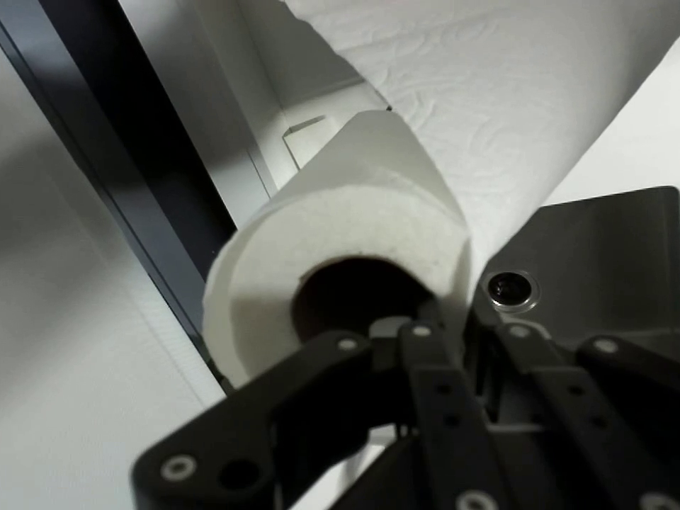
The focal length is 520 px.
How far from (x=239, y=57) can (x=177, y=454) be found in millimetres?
734

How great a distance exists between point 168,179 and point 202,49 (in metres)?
0.240

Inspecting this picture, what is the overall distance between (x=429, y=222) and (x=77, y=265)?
47.7cm

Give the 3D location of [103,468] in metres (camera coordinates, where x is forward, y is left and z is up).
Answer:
(0.528, 0.239, -0.216)

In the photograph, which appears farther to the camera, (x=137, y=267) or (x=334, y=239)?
(x=137, y=267)

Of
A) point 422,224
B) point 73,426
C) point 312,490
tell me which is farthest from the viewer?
point 73,426

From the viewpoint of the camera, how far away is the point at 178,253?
3.021ft

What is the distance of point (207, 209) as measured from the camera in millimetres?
867

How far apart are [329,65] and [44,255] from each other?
1.488ft

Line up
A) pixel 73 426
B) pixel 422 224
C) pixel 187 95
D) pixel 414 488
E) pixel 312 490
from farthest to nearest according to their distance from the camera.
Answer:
pixel 187 95 > pixel 73 426 > pixel 422 224 > pixel 312 490 > pixel 414 488

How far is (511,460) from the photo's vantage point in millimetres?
88

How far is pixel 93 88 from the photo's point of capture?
80.4 cm

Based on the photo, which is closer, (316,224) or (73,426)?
(316,224)

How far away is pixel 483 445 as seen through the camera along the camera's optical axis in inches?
3.21

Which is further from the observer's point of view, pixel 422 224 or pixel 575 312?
pixel 575 312

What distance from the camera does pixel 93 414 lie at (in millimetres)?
522

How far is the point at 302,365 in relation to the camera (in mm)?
112

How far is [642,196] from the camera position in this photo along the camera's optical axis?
28.58 inches

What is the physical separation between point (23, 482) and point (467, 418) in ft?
1.676

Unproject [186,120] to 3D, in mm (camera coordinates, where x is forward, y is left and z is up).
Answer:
(767, 225, 198)

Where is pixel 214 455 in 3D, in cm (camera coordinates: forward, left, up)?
(8.6, 2.1, -3.3)

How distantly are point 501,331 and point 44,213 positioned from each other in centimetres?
50.2

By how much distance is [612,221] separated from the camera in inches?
30.14
